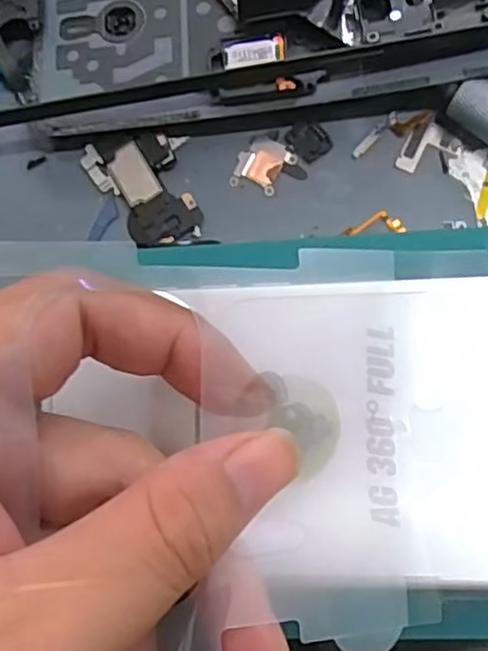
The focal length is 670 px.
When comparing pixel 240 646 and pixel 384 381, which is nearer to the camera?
pixel 240 646

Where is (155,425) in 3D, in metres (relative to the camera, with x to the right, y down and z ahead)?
(-0.023, 0.026, 0.173)

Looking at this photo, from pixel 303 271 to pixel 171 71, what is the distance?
0.085 metres

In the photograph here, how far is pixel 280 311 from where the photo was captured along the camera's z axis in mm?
156

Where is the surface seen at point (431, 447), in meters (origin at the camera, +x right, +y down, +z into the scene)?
(0.047, 0.031, 0.165)

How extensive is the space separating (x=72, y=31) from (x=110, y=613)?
174 millimetres

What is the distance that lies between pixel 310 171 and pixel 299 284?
0.060 metres

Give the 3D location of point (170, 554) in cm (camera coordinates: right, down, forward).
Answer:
(-1.4, 4.3, 12.3)

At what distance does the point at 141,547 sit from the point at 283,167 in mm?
126

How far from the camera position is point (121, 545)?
12.1 cm

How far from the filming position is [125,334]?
0.475 ft

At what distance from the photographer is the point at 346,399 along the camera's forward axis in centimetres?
16.1

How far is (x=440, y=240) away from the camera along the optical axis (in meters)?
0.180

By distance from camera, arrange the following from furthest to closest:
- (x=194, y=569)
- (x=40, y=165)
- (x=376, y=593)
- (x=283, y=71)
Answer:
(x=40, y=165), (x=283, y=71), (x=376, y=593), (x=194, y=569)

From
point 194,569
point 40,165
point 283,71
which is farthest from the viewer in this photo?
point 40,165

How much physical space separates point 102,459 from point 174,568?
0.113 ft

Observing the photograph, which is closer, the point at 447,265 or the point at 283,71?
the point at 447,265

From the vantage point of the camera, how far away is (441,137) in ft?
0.654

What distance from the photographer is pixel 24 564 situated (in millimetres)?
117

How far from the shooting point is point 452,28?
182 millimetres

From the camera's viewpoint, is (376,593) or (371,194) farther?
(371,194)

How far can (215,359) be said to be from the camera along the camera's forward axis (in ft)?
0.496

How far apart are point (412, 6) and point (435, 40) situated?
13mm
